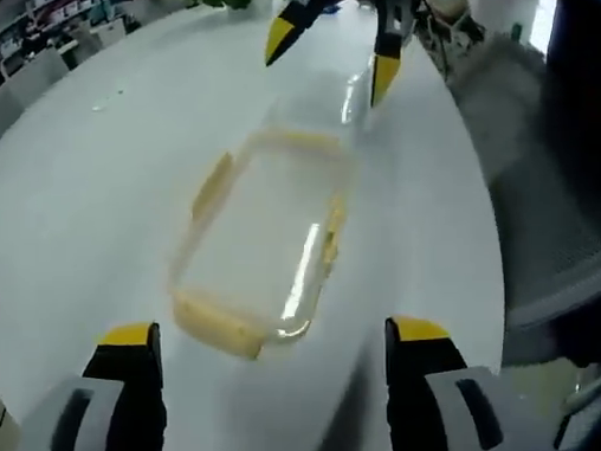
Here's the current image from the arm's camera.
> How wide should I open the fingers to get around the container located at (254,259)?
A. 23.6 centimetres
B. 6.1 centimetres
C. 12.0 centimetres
C. 12.0 centimetres
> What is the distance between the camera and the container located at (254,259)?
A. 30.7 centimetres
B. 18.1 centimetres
B. 18.1 centimetres
